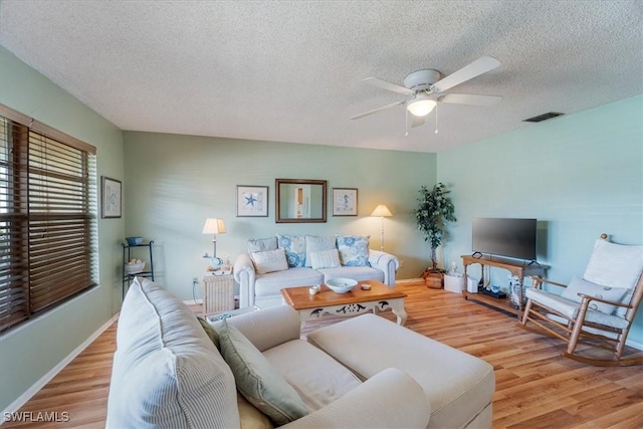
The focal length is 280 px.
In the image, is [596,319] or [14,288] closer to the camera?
[14,288]

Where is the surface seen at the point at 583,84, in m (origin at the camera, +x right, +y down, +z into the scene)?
(2.26, -1.12, 2.40)

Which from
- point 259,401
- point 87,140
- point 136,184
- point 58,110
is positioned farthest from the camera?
point 136,184

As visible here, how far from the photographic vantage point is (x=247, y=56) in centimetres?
194

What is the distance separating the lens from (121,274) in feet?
11.4

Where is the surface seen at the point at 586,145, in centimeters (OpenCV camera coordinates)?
(291, -76, 305)

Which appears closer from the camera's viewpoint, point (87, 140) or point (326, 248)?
point (87, 140)

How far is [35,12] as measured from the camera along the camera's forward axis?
1.51 meters

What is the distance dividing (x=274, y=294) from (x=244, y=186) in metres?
1.69

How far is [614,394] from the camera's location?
1.96m

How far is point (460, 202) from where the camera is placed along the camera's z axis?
4.71 m

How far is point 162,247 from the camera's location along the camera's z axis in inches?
150

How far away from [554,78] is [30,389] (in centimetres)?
456

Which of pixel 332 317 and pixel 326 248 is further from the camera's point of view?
pixel 326 248

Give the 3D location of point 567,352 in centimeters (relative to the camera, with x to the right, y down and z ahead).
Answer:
(215, 121, 244)

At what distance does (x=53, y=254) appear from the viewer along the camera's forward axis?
2.29 m

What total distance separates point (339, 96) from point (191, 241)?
9.22 feet

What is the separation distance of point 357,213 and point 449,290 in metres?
1.92

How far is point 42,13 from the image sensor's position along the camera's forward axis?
152 centimetres

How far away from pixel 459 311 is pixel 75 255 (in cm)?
425

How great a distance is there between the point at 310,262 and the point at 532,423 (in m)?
2.72

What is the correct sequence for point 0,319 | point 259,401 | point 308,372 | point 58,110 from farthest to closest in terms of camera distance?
point 58,110
point 0,319
point 308,372
point 259,401

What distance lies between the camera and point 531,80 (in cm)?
230
